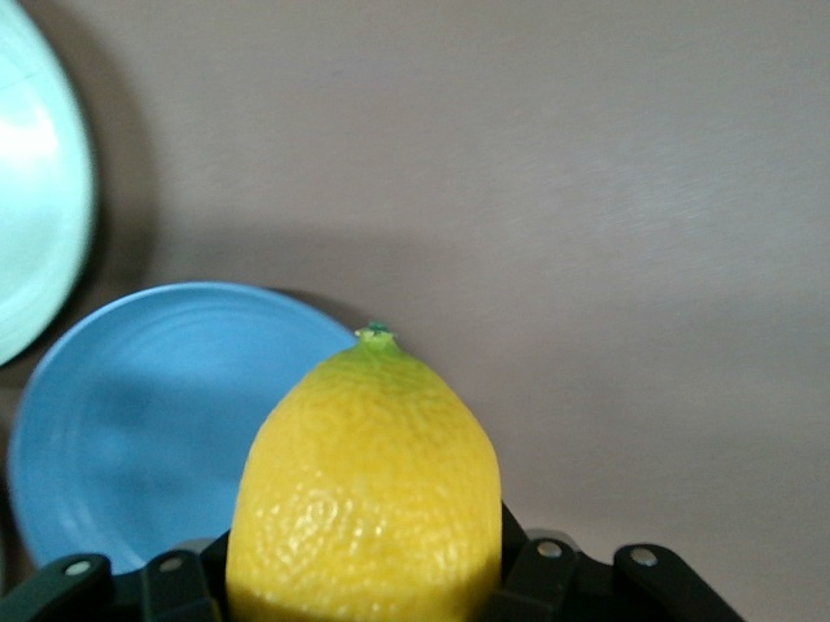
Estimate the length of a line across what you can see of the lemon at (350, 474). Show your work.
Actual span: about 5.9 cm
Edge pixels: (243, 474), (499, 474)
Apparent span = 499 - 243 = 256 px
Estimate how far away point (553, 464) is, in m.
0.248
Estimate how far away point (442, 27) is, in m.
0.216
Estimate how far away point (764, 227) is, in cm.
22.4
